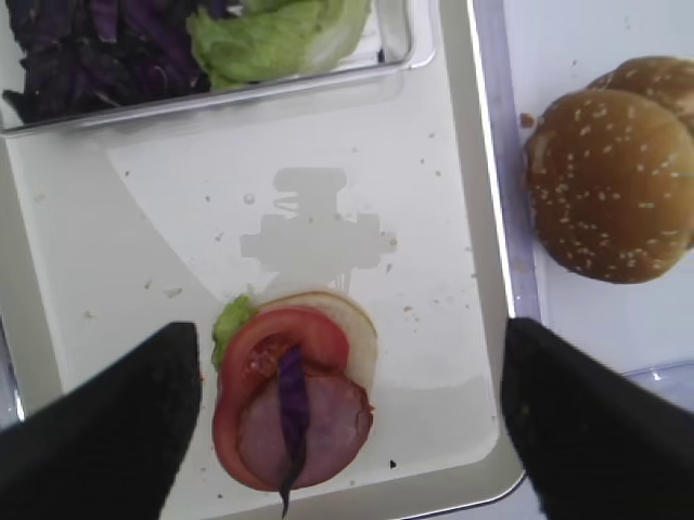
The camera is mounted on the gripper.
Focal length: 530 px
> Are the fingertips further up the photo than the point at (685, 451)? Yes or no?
Yes.
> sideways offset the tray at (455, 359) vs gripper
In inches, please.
Should be 2.4 inches to the right.
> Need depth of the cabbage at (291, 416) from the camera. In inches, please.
Depth: 10.0 inches.
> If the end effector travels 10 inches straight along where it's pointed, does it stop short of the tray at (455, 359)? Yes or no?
no
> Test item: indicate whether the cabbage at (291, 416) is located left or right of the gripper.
Pretty sure it's left.
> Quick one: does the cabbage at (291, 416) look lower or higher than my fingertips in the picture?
In the picture, the cabbage at (291, 416) appears lower than the fingertips.
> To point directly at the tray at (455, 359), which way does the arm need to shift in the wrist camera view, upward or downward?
Looks like down.
